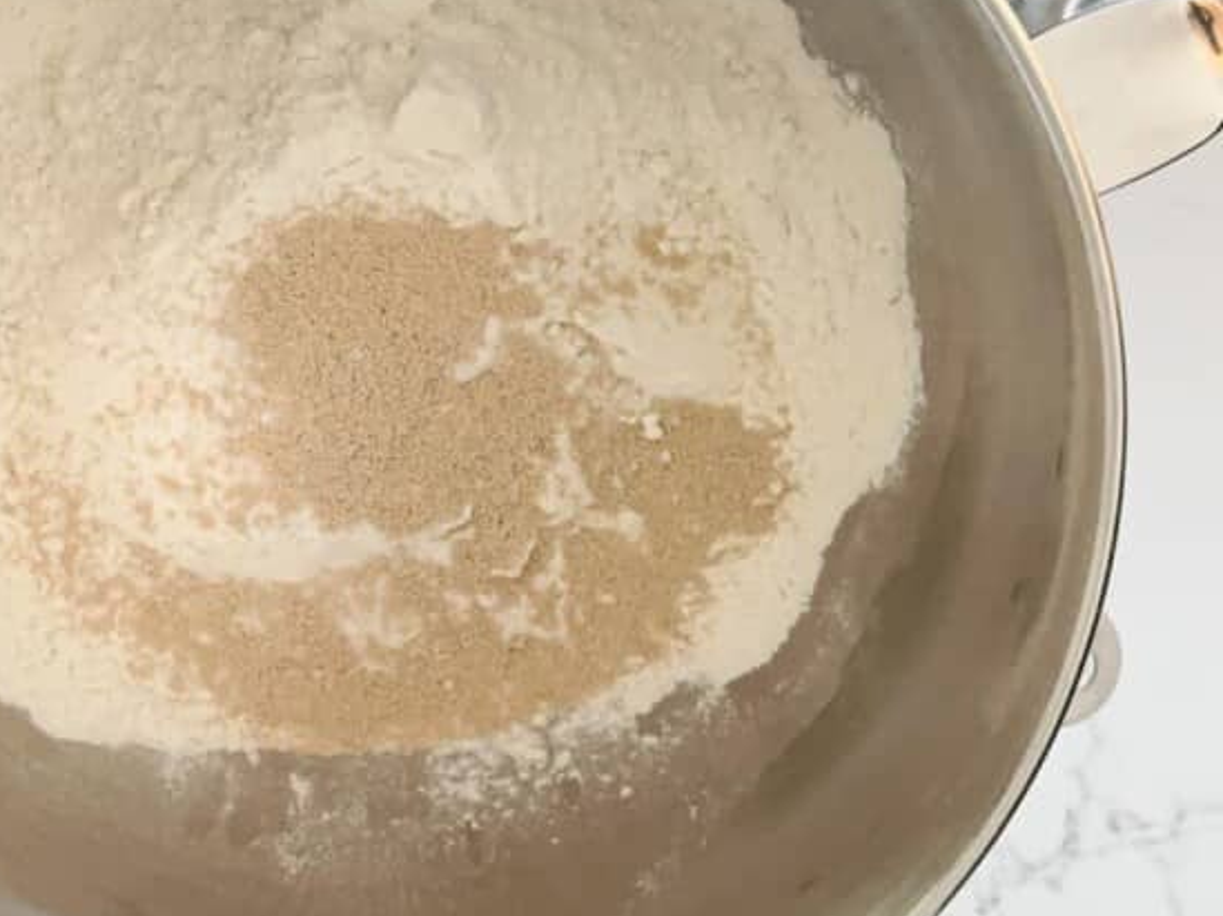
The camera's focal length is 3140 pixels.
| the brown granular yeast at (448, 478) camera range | 57.1 cm |
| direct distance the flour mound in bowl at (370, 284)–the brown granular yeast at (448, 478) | 3.8 cm |
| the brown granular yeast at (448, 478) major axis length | 13.7 cm |
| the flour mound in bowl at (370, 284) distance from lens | 57.2 cm |
